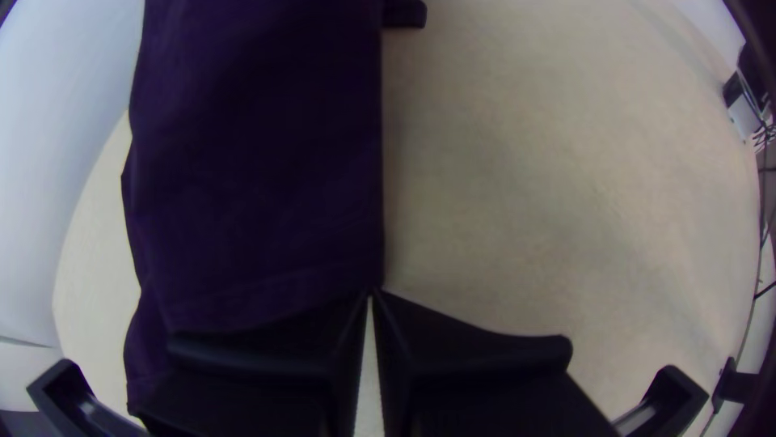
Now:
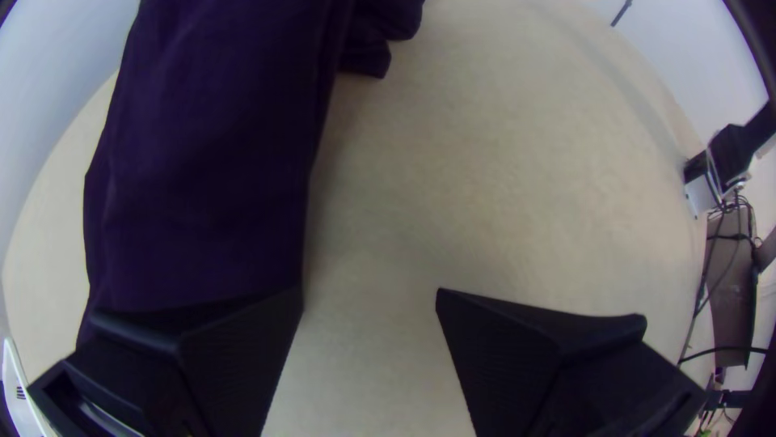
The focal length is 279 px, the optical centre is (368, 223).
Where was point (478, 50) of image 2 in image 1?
out of view
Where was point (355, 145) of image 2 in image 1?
[413, 89]
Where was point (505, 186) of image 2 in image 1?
[573, 111]
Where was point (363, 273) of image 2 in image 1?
[451, 217]
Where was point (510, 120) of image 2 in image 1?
[558, 50]
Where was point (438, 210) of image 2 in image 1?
[515, 139]
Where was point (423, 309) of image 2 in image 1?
[522, 248]
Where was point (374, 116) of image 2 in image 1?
[426, 60]
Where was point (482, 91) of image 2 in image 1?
[523, 27]
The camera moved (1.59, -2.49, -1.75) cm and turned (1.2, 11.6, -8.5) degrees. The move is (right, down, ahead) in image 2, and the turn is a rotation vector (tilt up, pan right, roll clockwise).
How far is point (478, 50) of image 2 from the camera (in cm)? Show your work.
Match in image 1: out of view, so can't triangulate
Estimated depth ≈ 21.0 cm
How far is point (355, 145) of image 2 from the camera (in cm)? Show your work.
Match in image 1: (413, 89)
Lens distortion: too large to triangulate
Estimated depth ≈ 17.8 cm
